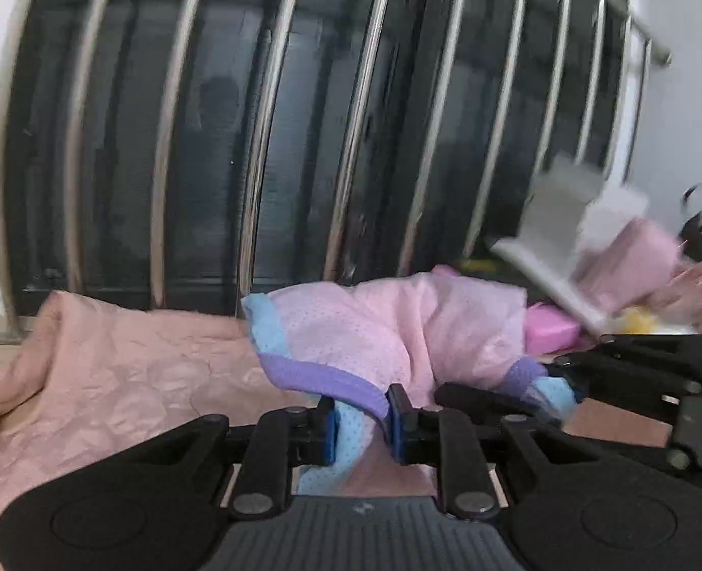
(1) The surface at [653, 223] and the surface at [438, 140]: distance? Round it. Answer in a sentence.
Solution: The vector from the surface at [653, 223] to the surface at [438, 140] has a length of 15 inches.
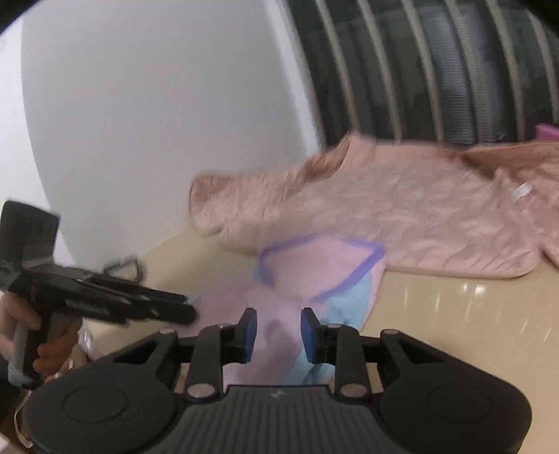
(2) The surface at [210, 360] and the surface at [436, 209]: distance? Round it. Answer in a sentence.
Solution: The vector from the surface at [210, 360] to the surface at [436, 209] has a length of 16 inches.
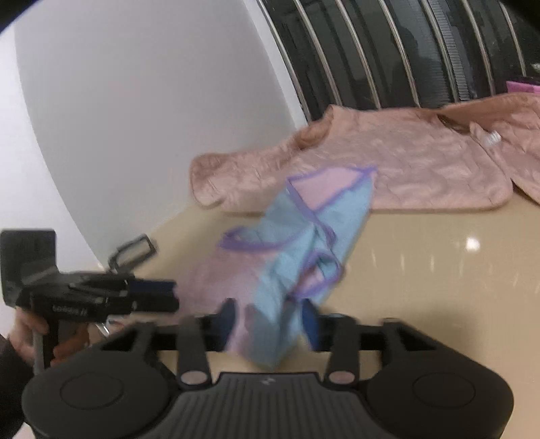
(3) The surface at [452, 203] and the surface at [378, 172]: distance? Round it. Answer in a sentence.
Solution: The vector from the surface at [452, 203] to the surface at [378, 172] has a length of 6 inches.
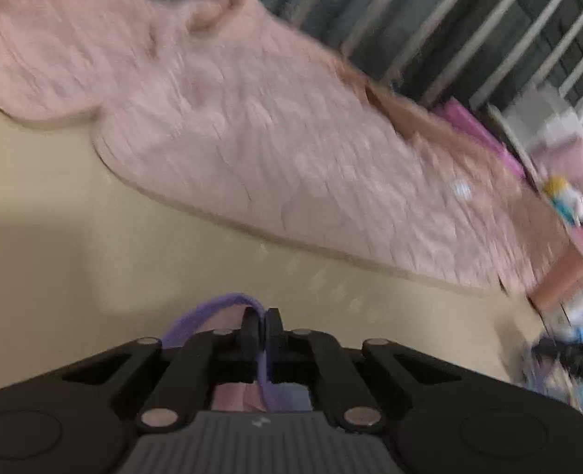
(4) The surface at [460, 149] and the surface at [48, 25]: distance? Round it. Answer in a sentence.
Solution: The vector from the surface at [460, 149] to the surface at [48, 25] has a length of 29 inches.
